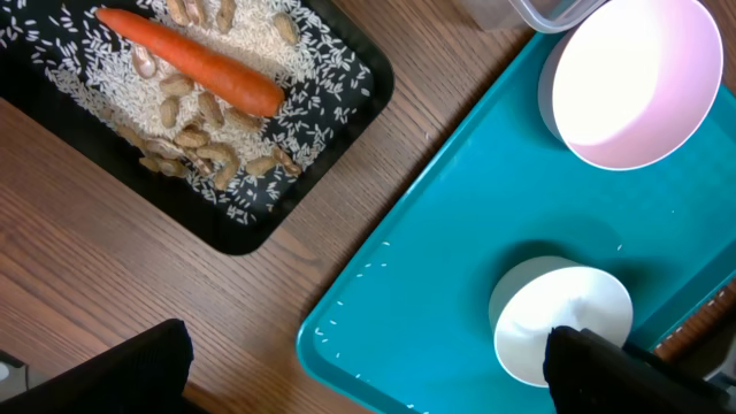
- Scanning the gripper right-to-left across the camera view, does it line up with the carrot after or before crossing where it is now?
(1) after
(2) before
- 1
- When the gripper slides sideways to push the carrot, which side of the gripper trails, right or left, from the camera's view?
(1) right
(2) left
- 1
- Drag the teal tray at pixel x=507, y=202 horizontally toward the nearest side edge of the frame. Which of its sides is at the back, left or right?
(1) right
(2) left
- 2
